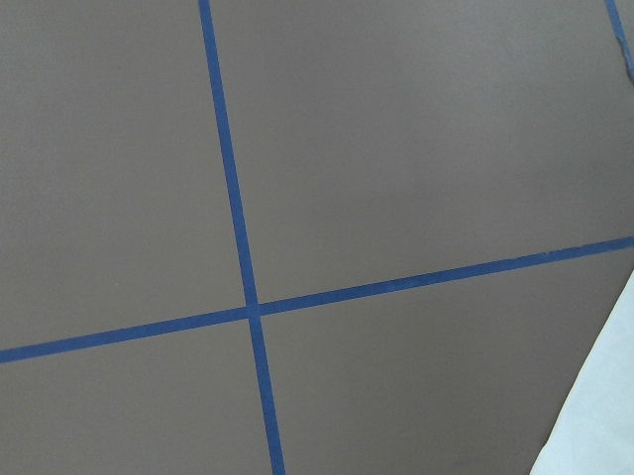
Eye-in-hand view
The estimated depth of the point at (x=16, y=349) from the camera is 14.4 inches.
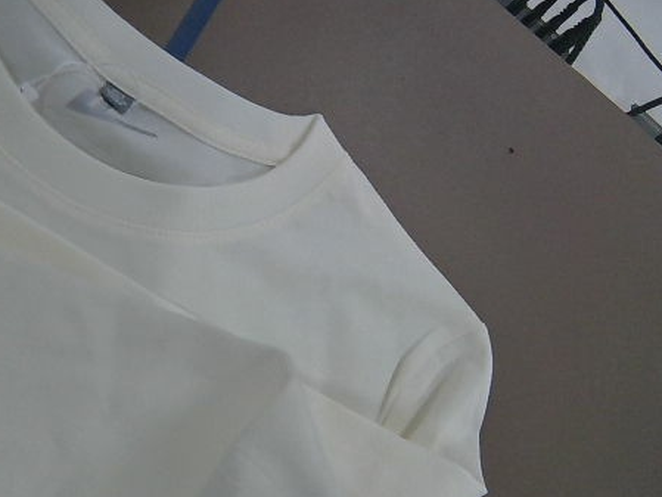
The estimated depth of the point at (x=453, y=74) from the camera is 15.5 inches.
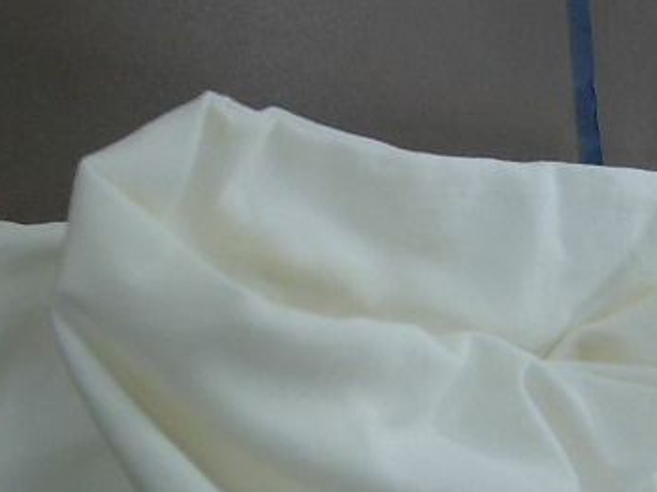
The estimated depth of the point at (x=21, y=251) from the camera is 7.6 inches.
